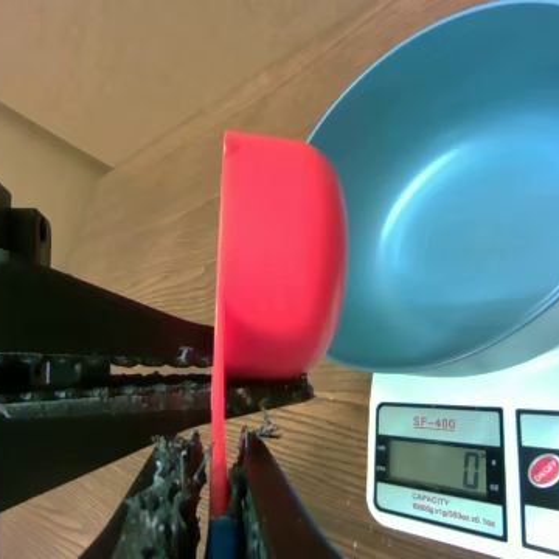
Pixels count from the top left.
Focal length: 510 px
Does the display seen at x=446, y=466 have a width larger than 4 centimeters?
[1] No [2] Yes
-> [1]
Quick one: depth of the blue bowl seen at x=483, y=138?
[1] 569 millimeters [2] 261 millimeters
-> [2]
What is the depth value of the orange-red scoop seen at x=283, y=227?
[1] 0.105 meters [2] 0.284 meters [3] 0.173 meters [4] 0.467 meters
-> [1]
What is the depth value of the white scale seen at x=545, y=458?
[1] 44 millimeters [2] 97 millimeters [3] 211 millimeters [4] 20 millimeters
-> [3]
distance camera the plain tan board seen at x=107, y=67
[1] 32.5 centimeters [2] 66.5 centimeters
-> [2]
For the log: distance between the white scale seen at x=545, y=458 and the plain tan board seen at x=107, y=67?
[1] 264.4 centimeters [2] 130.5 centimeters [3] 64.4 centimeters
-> [3]
